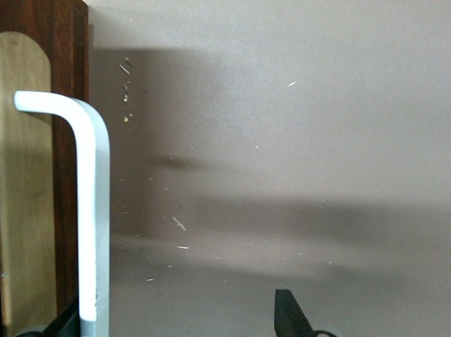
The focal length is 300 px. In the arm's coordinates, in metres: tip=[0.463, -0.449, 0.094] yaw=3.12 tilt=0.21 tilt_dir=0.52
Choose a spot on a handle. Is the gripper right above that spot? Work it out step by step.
Handle: pixel (86, 121)
Where the gripper would land: (217, 233)
Error right in the image ≈ -0.026 m
Error up in the image ≈ 0.096 m
Image right, in the arm's axes = (cos(yaw), sin(yaw)) = (cos(3.12), sin(3.12)) = (-1.000, 0.022)
Image up, in the arm's axes = (-sin(yaw), cos(yaw)) = (-0.022, -1.000)
Move = error right × image right + error up × image up = -0.026 × (-1.000, 0.022) + 0.096 × (-0.022, -1.000) = (0.024, -0.097) m
New position = tip + move = (0.463, -0.449) + (0.024, -0.097) = (0.487, -0.546) m
Distance to move = √(0.024² + (-0.097)²) = 0.100 m
Lined up (within 0.02 m)? 0.100 ≥ 0.02, so no
